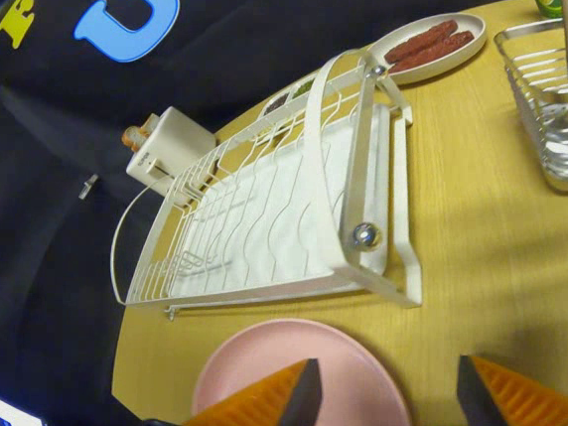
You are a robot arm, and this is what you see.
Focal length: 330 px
Tell me if point <558, 256> is beyond 30 centimeters from the camera. -> no
please estimate depth for point <448, 10> -> approximately 48.4 centimeters
Tell me the distance from the camera to point <456, 309>. -> approximately 17.7 centimeters
I want to know how far point <141, 209> is from point <343, 409>. -> approximately 101.2 centimeters
Which is closer to where the photo was taken from, point <343, 409> or point <141, 209>? -> point <343, 409>
Are the camera and point <566, 204> separated by more than 7.1 centimeters? -> yes
Estimate depth: point <464, 321>. -> approximately 16.8 centimeters
